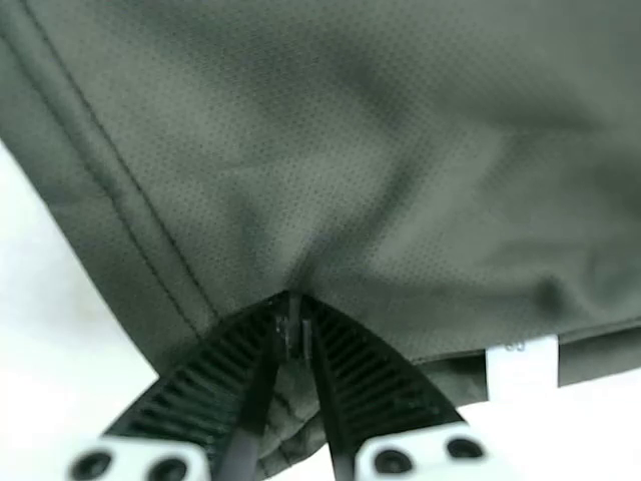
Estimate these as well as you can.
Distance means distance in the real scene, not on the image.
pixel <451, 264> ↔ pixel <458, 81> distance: 1.8 in
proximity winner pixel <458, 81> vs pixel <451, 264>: pixel <458, 81>
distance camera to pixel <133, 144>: 4.1 in
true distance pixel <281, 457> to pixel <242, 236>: 3.0 in
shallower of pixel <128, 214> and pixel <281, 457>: pixel <128, 214>
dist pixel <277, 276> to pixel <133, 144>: 1.8 in
